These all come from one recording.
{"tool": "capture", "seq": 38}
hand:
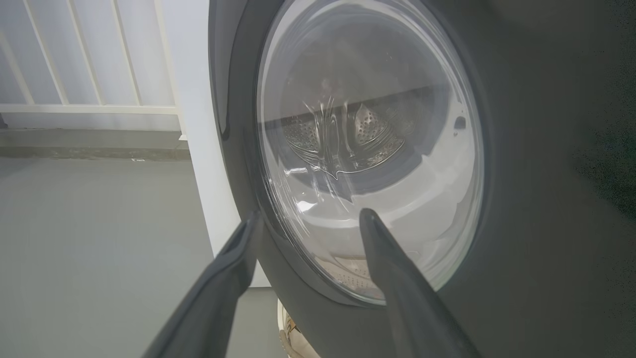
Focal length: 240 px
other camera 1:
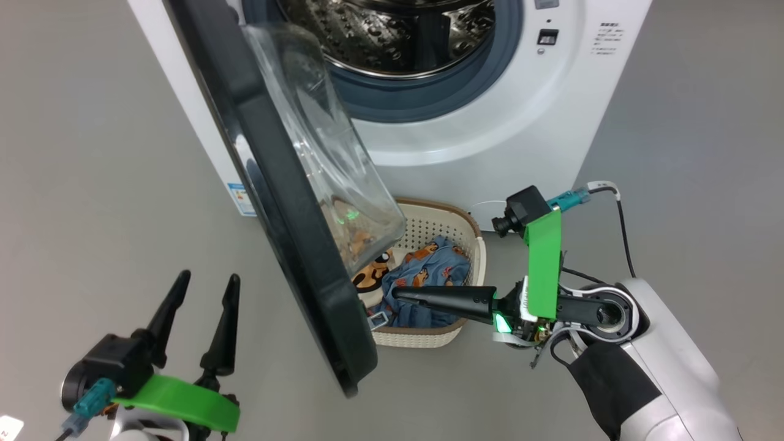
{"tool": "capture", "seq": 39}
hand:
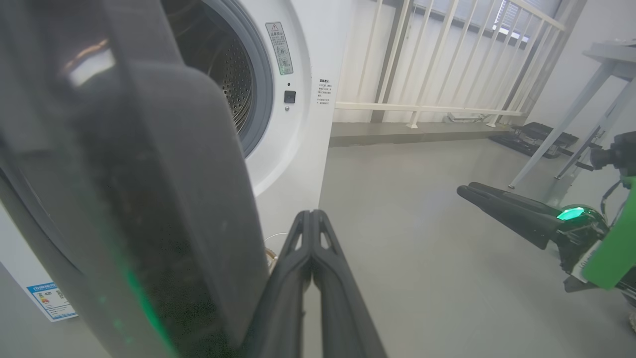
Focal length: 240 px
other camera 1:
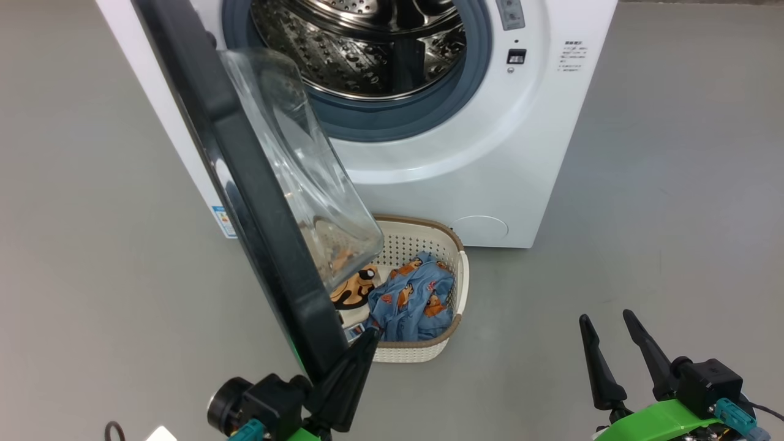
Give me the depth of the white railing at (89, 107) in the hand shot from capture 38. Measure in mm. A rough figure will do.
1092
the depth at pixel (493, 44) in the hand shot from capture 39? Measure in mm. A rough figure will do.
1511
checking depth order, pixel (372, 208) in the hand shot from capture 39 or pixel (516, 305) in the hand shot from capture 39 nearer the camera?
pixel (516, 305) in the hand shot from capture 39
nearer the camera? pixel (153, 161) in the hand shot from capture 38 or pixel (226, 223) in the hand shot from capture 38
pixel (226, 223) in the hand shot from capture 38
